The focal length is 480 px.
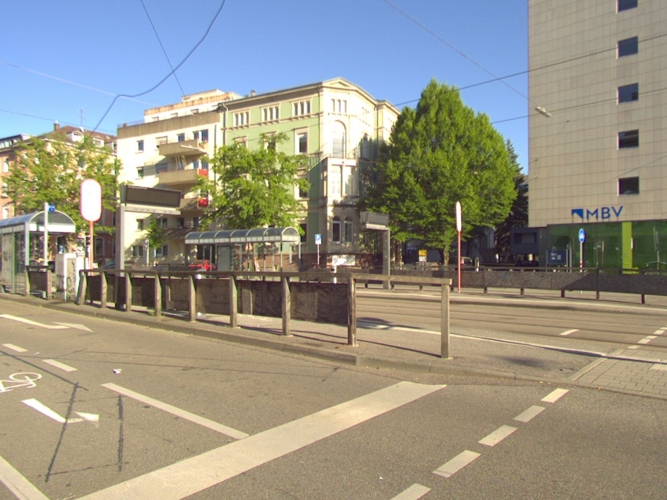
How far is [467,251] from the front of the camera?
6973 centimetres

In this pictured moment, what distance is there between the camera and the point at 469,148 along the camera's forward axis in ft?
117

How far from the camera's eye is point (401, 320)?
37.8ft

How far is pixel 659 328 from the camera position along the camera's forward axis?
9.80 metres

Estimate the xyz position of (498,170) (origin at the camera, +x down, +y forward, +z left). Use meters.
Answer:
(-5.84, 36.09, -12.44)

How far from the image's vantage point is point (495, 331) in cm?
864

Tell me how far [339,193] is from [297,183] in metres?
9.82

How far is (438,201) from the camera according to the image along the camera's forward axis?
3389 cm

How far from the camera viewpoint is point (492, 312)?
1315cm

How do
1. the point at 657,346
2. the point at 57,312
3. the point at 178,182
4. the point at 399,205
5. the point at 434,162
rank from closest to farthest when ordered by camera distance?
the point at 657,346 < the point at 57,312 < the point at 434,162 < the point at 399,205 < the point at 178,182

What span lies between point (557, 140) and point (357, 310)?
36426 mm

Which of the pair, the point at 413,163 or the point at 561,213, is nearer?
the point at 413,163

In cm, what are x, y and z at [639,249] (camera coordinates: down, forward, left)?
(-4, 3461, -2212)

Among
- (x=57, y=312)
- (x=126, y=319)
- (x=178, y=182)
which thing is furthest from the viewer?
(x=178, y=182)

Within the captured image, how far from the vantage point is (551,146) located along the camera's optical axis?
3813cm

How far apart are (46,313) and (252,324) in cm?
683

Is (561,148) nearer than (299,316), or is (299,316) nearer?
(299,316)

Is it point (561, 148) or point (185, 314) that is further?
point (561, 148)

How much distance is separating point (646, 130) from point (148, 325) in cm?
3664

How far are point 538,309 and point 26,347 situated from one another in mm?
12542

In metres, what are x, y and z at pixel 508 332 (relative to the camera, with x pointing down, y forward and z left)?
(1.44, 8.63, -3.16)

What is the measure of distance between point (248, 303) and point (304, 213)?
33313mm

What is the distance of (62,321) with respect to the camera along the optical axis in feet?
36.1
